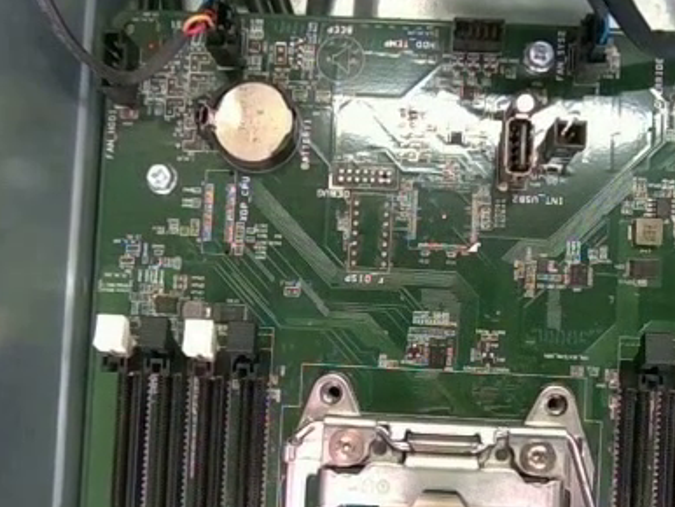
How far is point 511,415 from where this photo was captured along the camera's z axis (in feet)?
0.548

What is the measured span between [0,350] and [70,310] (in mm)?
28

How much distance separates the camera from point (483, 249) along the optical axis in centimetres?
17.3

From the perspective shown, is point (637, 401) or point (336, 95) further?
point (336, 95)

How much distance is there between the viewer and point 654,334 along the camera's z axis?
15.2 cm

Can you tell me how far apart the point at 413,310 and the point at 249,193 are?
5.1 cm

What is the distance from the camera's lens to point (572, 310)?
169mm

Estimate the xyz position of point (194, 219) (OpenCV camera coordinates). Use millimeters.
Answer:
(-36, -8, 182)

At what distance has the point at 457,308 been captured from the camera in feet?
0.564

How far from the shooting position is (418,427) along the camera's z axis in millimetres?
164

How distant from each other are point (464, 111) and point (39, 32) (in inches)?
3.90

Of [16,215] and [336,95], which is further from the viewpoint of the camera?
[336,95]

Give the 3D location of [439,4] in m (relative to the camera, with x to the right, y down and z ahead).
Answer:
(0.029, -0.068, 0.197)

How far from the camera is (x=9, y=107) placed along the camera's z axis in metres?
0.151

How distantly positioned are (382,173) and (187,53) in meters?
0.059

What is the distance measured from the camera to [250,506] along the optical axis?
16.9 centimetres

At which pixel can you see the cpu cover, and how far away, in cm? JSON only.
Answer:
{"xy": [436, 453], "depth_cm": 16.2}
